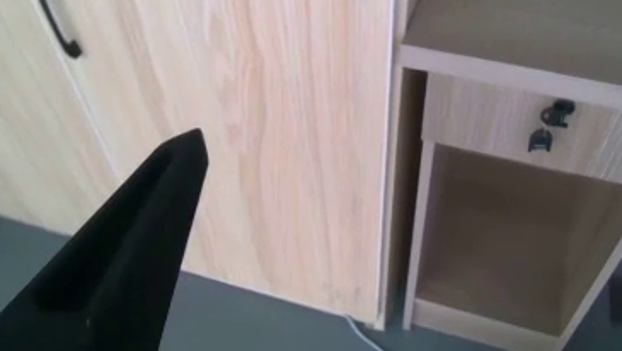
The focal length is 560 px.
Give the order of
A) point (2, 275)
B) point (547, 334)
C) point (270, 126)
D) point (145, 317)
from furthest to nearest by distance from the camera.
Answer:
1. point (2, 275)
2. point (547, 334)
3. point (270, 126)
4. point (145, 317)

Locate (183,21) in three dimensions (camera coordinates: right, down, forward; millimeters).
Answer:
(-132, -161, 594)

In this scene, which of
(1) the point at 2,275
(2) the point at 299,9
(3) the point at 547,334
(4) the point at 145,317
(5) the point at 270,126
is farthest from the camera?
(1) the point at 2,275

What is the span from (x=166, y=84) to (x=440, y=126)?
1.066 feet

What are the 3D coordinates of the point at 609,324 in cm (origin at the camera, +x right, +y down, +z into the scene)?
(55.6, 27.9, 98.6)

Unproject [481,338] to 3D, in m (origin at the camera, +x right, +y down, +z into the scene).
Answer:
(0.307, 0.293, 0.973)

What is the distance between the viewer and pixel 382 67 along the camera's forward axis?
55.6cm

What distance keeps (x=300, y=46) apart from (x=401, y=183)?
247 millimetres

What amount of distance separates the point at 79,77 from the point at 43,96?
9.3 centimetres

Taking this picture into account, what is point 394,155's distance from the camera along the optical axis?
655mm

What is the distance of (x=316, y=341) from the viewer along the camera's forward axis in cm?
102.1

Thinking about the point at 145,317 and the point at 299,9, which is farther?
the point at 299,9

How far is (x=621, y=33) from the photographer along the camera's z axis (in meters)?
0.53

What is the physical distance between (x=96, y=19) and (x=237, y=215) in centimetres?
33.7

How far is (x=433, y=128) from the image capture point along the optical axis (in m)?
0.61

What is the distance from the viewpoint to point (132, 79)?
0.69 metres

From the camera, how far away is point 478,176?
108.2cm

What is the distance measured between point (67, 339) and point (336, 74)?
1.702 ft

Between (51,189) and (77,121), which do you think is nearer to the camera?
(77,121)

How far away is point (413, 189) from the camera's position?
0.80m

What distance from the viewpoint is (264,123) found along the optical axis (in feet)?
2.20

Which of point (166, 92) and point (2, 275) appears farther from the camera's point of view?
point (2, 275)

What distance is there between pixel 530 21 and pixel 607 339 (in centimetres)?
70.3
